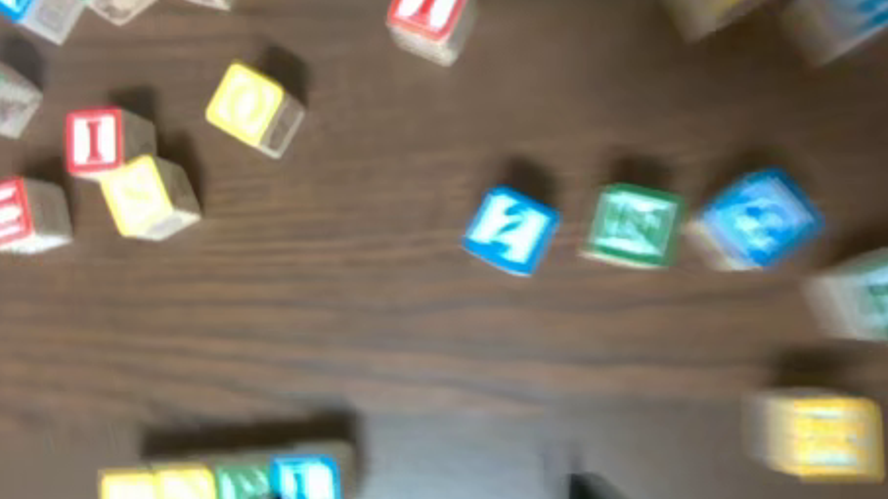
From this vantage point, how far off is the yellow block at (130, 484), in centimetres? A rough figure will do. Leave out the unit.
30
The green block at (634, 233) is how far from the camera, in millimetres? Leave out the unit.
263
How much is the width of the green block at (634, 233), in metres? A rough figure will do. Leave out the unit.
0.03
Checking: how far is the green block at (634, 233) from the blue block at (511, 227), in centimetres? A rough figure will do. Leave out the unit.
5
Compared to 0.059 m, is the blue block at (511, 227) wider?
No
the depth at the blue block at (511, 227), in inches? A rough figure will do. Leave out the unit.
11
